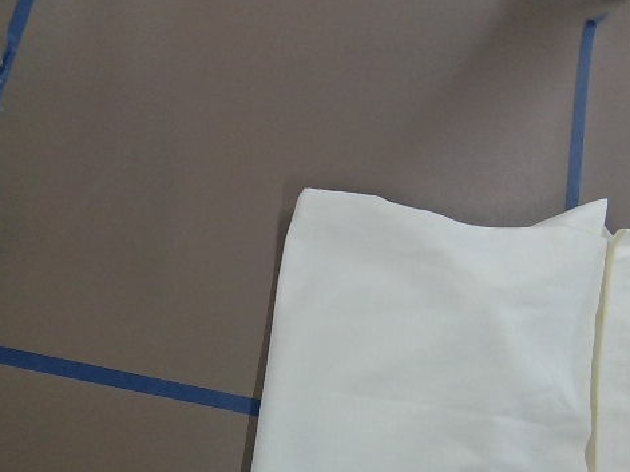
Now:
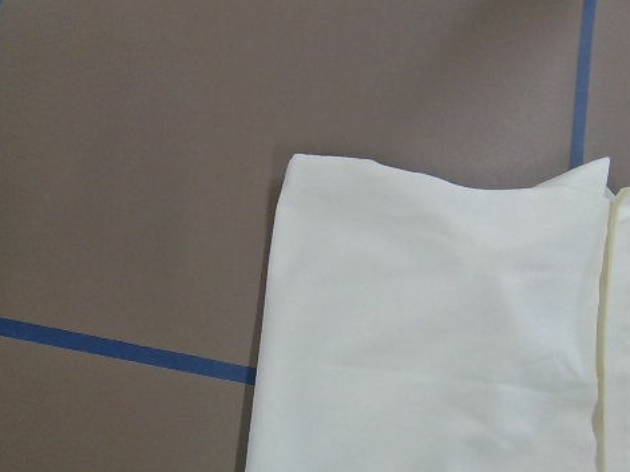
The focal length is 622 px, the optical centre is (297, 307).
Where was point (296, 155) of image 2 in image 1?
[306, 189]
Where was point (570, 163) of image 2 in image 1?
[566, 203]
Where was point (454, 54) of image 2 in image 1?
[456, 94]
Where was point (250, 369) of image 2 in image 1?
[255, 401]
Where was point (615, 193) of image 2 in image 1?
[613, 233]
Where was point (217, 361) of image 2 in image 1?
[223, 393]
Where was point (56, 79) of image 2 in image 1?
[72, 117]
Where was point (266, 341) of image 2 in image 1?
[271, 374]
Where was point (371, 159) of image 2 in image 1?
[378, 195]
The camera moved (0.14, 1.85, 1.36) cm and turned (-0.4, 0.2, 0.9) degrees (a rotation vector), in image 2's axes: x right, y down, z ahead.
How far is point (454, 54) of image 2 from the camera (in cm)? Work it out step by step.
Same point in image 1: (456, 94)
Lens distortion: small
With the camera's turn undone = (456, 94) rotated by (0.4, -0.2, -0.9) degrees = (451, 87)
Disparity in y = 87 - 54 = 33 px
Pixels from centre = 87 - 307 = -220 px
Depth = (focal length × move down - pixels from centre × move ahead) / disparity = (622 × 1.85 - (-220) × 1.36) / 33 = (1150.7 - (-299.2)) / 33 = 1449.9 / 33 = 43.9 cm
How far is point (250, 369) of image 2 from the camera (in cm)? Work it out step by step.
Same point in image 1: (255, 401)
Lens distortion: small
With the camera's turn undone = (255, 401) rotated by (0.4, -0.2, -0.9) degrees = (254, 397)
Disparity in y = 397 - 369 = 28 px
Pixels from centre = 397 - 307 = 90 px
Depth = (focal length × move down - pixels from centre × move ahead) / disparity = (622 × 1.85 - 90 × 1.36) / 28 = (1150.7 - 122.4) / 28 = 1028.3 / 28 = 36.7 cm
